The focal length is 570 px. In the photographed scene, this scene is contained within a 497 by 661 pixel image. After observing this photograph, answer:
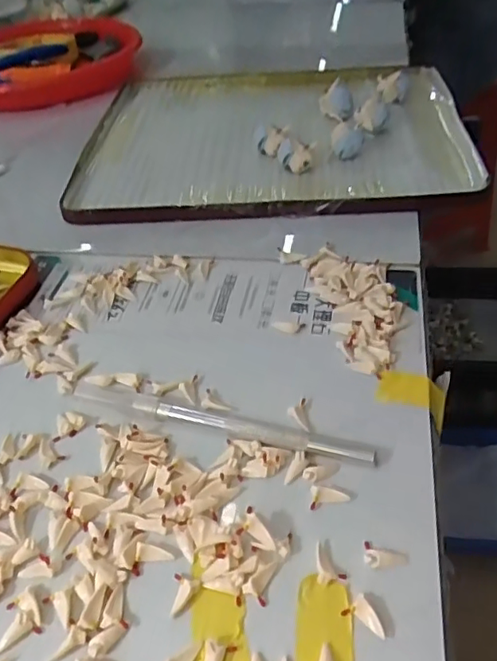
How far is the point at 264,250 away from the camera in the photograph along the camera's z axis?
39.4 centimetres

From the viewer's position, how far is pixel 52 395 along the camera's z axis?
0.290 m

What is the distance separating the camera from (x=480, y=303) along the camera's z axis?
125.4 centimetres

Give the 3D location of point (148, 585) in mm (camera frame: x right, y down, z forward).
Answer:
(-38, 98, 217)

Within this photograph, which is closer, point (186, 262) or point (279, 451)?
point (279, 451)

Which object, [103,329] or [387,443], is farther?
[103,329]

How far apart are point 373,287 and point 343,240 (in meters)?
0.073

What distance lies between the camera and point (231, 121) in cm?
47.5

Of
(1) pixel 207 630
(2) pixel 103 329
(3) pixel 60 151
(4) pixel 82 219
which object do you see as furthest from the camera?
(3) pixel 60 151

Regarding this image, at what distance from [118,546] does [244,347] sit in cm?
12.1

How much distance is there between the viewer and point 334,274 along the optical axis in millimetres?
334

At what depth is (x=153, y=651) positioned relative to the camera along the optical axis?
0.200m

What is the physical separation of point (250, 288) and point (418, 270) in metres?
0.102

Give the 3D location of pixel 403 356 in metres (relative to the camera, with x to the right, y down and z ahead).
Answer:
(0.080, 0.014, 0.291)

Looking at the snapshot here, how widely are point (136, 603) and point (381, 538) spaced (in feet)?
0.320

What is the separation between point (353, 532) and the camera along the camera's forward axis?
8.87 inches

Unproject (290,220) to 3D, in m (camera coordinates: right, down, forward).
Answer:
(0.029, -0.075, 0.387)

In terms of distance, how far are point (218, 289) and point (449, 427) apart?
34.16 inches

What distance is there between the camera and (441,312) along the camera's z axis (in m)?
1.254

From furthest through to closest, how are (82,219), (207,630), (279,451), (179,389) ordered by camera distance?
1. (82,219)
2. (179,389)
3. (279,451)
4. (207,630)

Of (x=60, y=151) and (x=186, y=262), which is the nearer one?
(x=186, y=262)

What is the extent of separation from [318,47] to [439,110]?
0.363 metres

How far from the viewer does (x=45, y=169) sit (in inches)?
18.41
